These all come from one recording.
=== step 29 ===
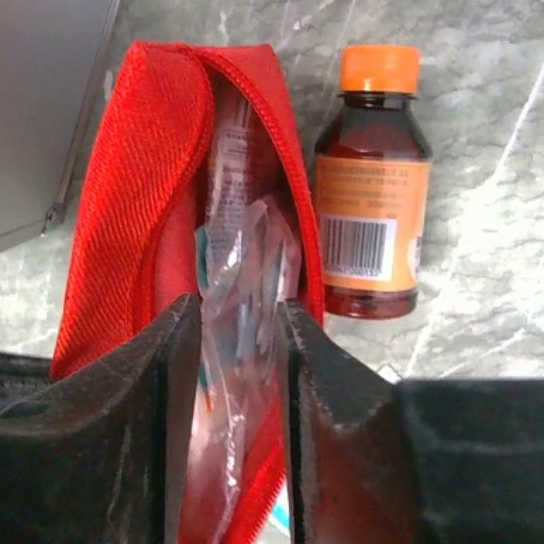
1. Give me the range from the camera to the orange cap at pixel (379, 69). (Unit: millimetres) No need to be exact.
194
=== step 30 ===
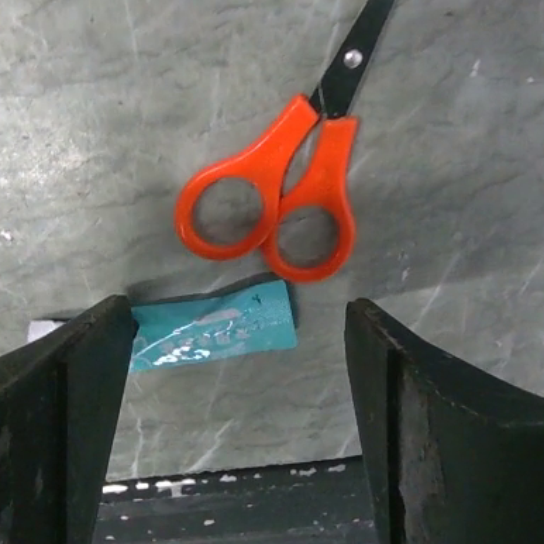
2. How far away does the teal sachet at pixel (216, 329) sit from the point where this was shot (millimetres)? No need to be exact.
155
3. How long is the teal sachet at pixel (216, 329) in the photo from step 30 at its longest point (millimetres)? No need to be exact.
45
